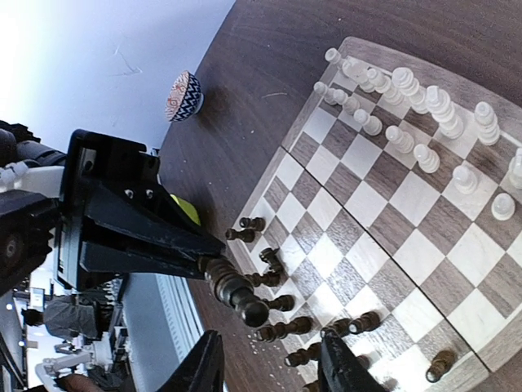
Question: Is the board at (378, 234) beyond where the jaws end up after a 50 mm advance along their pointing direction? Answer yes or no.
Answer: yes

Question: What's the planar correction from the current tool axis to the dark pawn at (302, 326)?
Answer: right 31 mm / down 112 mm

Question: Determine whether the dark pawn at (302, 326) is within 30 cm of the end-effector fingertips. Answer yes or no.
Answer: yes

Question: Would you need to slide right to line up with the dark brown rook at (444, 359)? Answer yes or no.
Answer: yes

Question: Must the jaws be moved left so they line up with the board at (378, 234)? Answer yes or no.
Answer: no

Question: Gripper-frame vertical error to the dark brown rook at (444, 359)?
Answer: down 65 mm

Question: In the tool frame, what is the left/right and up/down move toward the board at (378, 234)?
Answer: right 84 mm / down 22 mm

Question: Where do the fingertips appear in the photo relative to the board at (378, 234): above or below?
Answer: below

